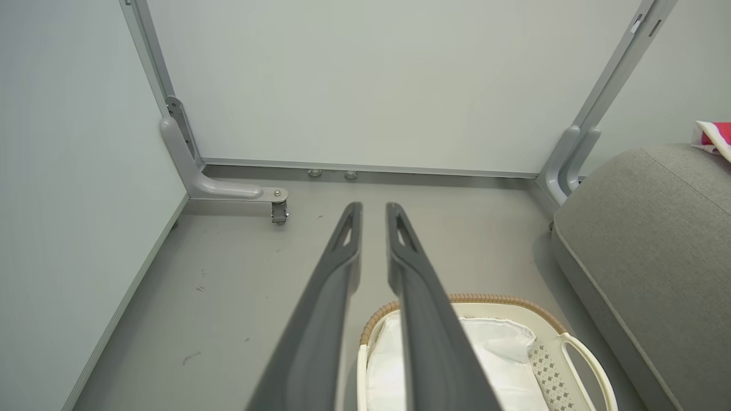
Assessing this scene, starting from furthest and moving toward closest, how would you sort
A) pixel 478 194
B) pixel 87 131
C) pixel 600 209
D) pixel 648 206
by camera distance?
pixel 478 194, pixel 600 209, pixel 648 206, pixel 87 131

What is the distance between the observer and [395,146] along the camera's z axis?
2.526ft

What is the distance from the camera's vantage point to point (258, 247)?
685 millimetres

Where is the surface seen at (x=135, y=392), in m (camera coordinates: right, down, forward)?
(-0.383, 0.293, 0.443)

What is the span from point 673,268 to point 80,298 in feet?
2.767

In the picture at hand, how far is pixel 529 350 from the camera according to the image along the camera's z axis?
457 millimetres

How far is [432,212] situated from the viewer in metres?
0.823

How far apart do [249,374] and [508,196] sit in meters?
0.860

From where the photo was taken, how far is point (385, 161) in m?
0.806

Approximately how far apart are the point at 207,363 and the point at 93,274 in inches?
9.30

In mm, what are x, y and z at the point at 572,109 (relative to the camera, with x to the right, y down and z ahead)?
(534, -279, 704)

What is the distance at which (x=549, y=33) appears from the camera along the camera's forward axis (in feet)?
1.906

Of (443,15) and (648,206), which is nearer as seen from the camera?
(648,206)

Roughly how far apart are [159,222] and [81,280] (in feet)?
0.673

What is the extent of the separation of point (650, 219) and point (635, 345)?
0.206 metres

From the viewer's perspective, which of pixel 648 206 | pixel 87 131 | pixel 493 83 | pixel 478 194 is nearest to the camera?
pixel 87 131

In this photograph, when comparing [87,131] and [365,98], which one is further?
[365,98]

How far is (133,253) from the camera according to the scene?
472mm

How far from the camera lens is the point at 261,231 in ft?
2.365

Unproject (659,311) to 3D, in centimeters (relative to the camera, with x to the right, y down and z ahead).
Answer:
(44.9, 14.6, 40.3)

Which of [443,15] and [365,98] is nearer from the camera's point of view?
[443,15]

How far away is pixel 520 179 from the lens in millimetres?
972

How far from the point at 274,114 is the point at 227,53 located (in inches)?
6.28
